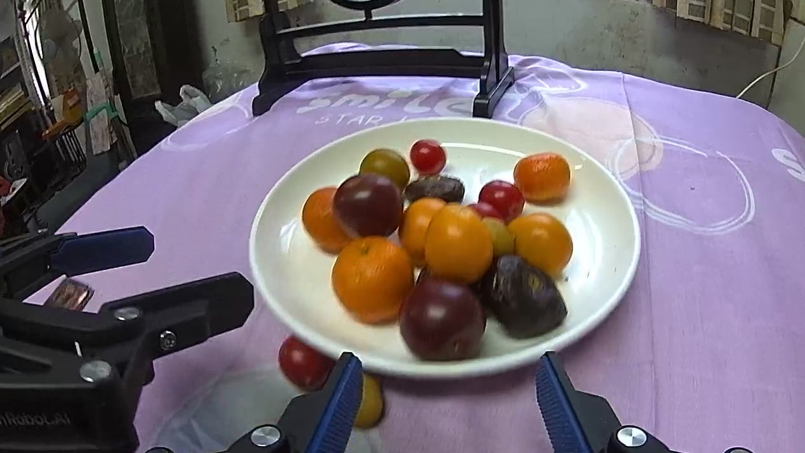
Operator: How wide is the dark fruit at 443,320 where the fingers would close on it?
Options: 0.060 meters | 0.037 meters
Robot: 0.037 meters
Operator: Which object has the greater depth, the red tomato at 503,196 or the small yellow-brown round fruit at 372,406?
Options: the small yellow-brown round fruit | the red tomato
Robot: the red tomato
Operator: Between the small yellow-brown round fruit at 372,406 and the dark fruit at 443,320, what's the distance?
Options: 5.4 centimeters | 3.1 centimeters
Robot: 5.4 centimeters
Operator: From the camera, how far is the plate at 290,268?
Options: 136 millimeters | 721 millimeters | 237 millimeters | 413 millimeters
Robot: 237 millimeters
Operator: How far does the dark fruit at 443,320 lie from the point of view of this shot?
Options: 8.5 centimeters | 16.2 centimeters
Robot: 16.2 centimeters
